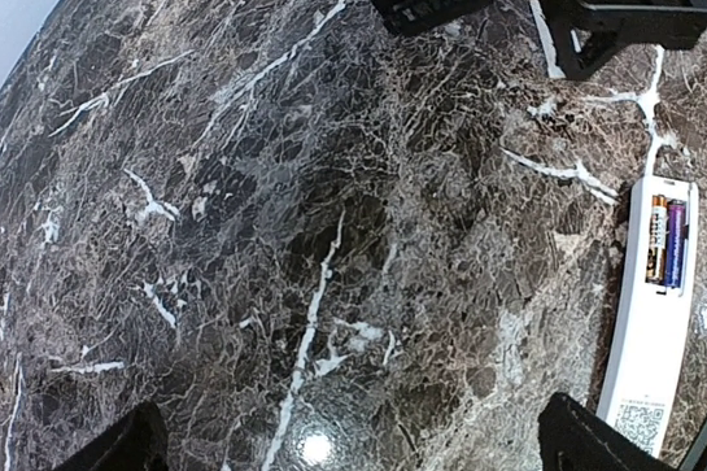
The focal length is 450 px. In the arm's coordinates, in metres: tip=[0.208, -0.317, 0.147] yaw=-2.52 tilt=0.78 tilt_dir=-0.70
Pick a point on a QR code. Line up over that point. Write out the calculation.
QR code: at (638, 422)
Going straight down, the gripper lands at: (416, 378)
Gap right in the picture ~ 0.111 m
Gap up in the picture ~ -0.032 m
Picture right, in the arm's axes = (cos(yaw), sin(yaw)) = (cos(-2.52), sin(-2.52)) = (-0.813, -0.582)
Picture up, in the arm's axes = (-sin(yaw), cos(yaw)) = (0.582, -0.813)
Move = gap right * picture right + gap up * picture up = 0.111 * (-0.813, -0.582) + (-0.032) * (0.582, -0.813) = (-0.109, -0.039) m
Target = tip + move = (0.208, -0.317) + (-0.109, -0.039) = (0.099, -0.356) m
Length of the move = sqrt((-0.109)**2 + (-0.039)**2) = 0.116 m
Lined up before the move (within 0.02 m)? 0.116 >= 0.02, so no
